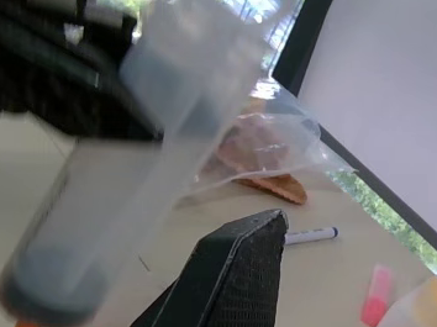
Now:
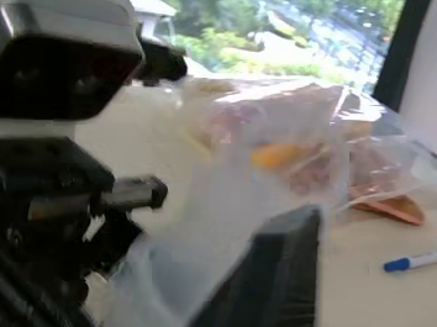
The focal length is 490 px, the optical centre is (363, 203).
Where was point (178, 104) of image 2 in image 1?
hidden
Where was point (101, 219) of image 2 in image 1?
moved
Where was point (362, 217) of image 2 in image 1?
[244, 192]
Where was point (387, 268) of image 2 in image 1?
hidden
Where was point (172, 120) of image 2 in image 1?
hidden
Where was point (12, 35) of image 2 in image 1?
out of view
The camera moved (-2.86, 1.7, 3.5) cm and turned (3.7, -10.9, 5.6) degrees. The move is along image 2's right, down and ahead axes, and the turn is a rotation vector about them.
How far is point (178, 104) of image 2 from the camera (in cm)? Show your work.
Match in image 1: hidden, so can't triangulate
Depth by eye ≈ 70.1 cm
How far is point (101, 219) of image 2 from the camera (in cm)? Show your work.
Match in image 1: it moved, so can't triangulate
Depth by eye ≈ 18.6 cm
